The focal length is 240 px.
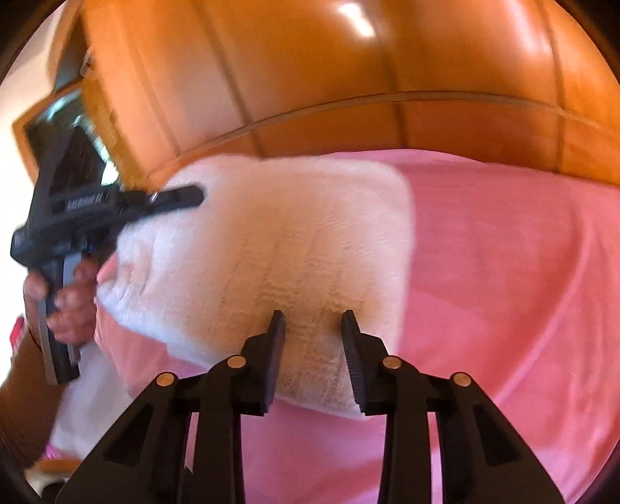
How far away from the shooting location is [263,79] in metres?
0.446

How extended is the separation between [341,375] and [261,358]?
5.5 centimetres

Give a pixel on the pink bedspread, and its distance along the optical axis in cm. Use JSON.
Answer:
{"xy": [503, 271], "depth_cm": 16.8}

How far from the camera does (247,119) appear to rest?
54.7 cm

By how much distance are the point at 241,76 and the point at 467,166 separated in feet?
1.790

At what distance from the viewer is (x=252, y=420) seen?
0.163 m

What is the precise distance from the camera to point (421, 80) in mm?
328

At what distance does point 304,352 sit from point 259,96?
0.591 meters

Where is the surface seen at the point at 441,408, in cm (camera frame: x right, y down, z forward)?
(4.7, 5.2, 6.1)

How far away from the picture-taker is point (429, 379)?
0.070m

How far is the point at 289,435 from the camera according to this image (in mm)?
146

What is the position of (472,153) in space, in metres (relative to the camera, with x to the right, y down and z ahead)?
(0.347, -0.221, 0.377)

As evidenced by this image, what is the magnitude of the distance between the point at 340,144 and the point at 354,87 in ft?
0.468

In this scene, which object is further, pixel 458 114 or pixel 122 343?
pixel 458 114

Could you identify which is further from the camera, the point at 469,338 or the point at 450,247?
the point at 450,247

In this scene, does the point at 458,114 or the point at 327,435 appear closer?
the point at 327,435

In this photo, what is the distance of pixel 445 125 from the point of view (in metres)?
0.371

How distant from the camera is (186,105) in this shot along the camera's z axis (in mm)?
561
